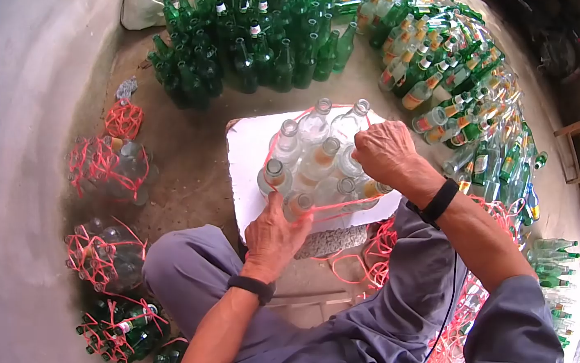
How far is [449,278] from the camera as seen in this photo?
0.35 meters

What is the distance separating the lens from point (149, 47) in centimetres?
87.3

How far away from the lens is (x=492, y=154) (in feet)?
2.78

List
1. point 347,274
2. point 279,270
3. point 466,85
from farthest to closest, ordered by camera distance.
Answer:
1. point 466,85
2. point 347,274
3. point 279,270

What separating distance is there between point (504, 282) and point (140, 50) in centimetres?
134.9

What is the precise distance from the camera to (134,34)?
905mm

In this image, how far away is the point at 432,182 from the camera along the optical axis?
0.29m

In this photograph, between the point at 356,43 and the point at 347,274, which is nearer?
the point at 347,274

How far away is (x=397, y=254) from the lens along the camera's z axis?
458 millimetres

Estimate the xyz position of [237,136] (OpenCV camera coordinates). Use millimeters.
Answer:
(-140, -118, 653)

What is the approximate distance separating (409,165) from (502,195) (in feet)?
3.25

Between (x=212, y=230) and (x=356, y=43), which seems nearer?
(x=212, y=230)

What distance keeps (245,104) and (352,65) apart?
0.47 metres

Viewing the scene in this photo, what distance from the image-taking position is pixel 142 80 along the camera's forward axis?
88.5 centimetres

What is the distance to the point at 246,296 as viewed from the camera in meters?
0.35

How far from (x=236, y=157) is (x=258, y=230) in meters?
0.29

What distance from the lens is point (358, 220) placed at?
2.065ft

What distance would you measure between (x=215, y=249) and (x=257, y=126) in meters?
0.37

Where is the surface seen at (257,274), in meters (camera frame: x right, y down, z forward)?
(-0.052, 0.143, 0.370)

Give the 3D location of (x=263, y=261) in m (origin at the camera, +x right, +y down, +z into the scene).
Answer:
(-0.043, 0.126, 0.383)

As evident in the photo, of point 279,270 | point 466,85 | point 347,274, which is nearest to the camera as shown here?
point 279,270

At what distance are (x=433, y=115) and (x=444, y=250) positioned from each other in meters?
0.58
